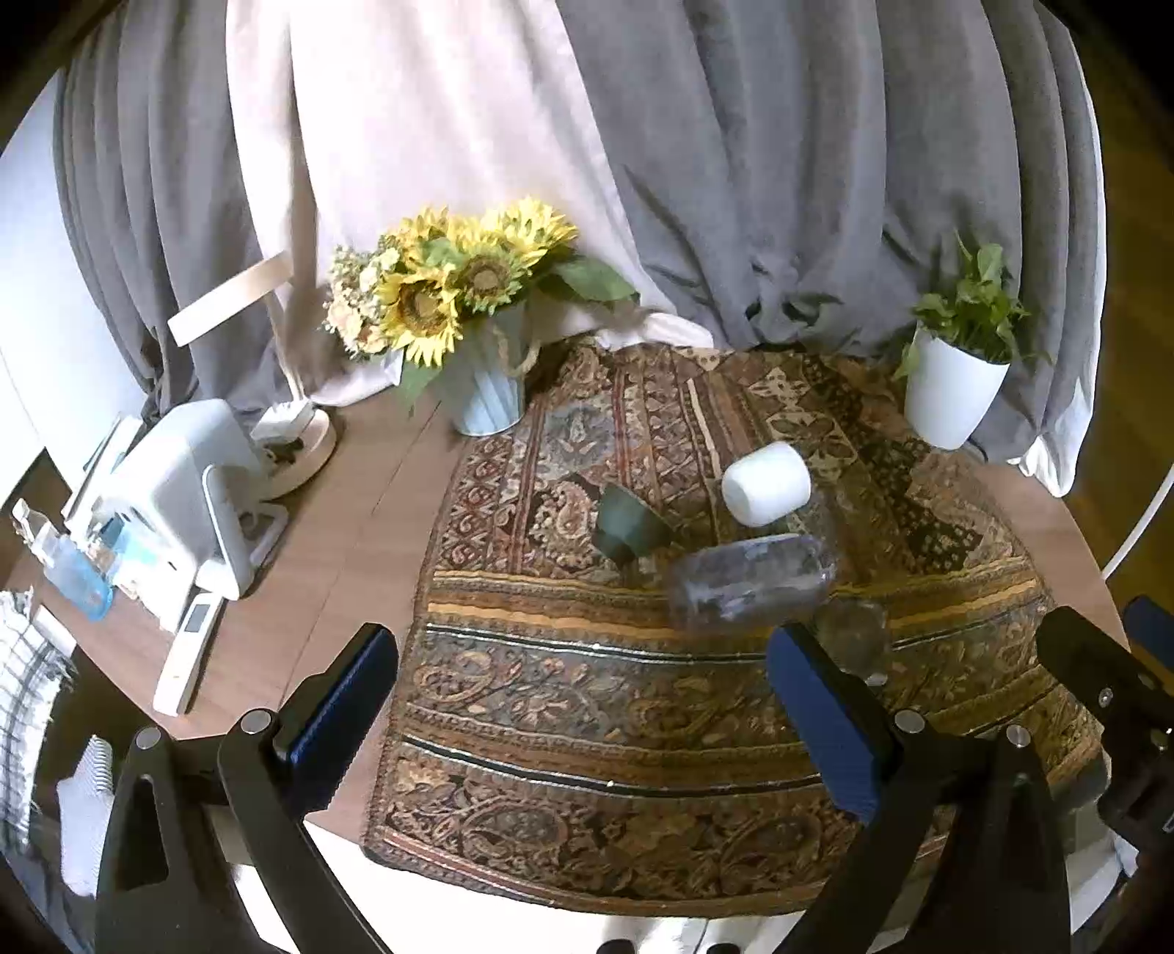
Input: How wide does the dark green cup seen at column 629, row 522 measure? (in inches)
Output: About 2.4 inches across.
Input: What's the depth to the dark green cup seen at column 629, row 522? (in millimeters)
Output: The camera is 360 millimeters from the dark green cup seen at column 629, row 522.
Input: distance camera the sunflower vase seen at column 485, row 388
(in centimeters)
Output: The sunflower vase seen at column 485, row 388 sits about 49.7 centimeters away.
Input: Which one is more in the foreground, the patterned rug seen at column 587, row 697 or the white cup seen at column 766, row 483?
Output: Should be the patterned rug.
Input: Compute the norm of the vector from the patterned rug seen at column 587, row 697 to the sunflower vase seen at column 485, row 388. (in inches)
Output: That's roughly 13.8 inches.
